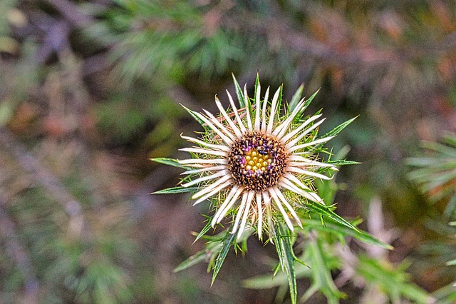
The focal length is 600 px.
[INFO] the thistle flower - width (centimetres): 3.5
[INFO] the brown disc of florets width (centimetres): 1.4
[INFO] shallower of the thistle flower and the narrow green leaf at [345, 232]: thistle flower
